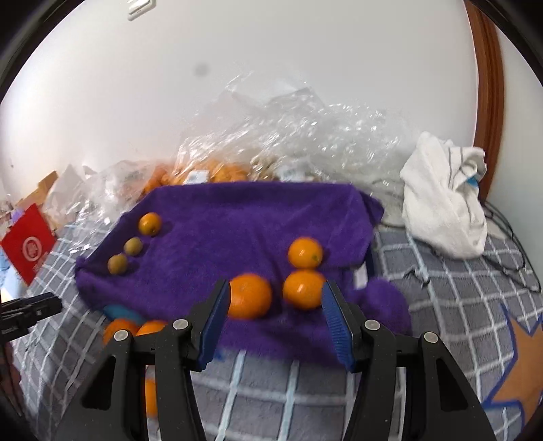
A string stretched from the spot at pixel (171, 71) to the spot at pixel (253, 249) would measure 43.2 centimetres.
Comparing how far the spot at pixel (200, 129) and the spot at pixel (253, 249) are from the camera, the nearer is the spot at pixel (253, 249).
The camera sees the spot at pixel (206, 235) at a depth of 25.9 centimetres.
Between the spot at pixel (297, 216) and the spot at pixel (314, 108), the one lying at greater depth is the spot at pixel (314, 108).
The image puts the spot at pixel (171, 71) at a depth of 31.5 centimetres.
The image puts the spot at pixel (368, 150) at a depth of 32.1 centimetres.
